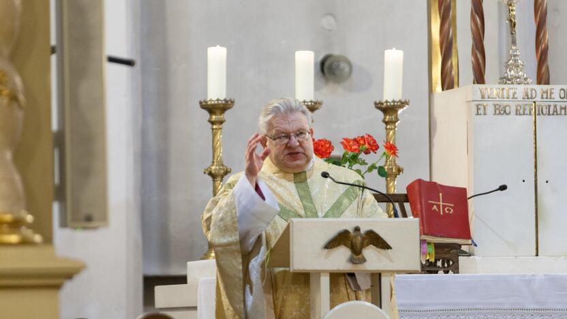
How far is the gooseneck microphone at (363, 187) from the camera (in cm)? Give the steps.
Edge pixels: (321, 172), (399, 215)
Physical span across the view ≈ 36.5 cm
Span in pixels = √((399 − 321)² + (215 − 172)²) = 89 px
Focal length ≈ 2090 px
Depth = focal length × physical span ÷ span in pixels = 2090 × 36.5 ÷ 89 = 857.1 cm
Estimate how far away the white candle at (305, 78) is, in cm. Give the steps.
Edge pixels: (304, 50), (304, 100)
Physical span across the view ≈ 26.5 cm
Span in pixels = 100 − 50 = 50 px
Depth = focal length × physical span ÷ span in pixels = 2090 × 26.5 ÷ 50 = 1107.7 cm
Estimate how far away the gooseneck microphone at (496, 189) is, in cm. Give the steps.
Edge pixels: (467, 197), (507, 186)
Physical span across the view ≈ 21.0 cm
Span in pixels = √((507 − 467)² + (197 − 186)²) = 41 px
Depth = focal length × physical span ÷ span in pixels = 2090 × 21.0 ÷ 41 = 1070.5 cm
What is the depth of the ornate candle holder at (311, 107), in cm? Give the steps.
Edge pixels: (301, 101), (322, 101)
Physical span across the view ≈ 11.2 cm
Span in pixels = 322 − 301 = 21 px
Depth = focal length × physical span ÷ span in pixels = 2090 × 11.2 ÷ 21 = 1114.7 cm
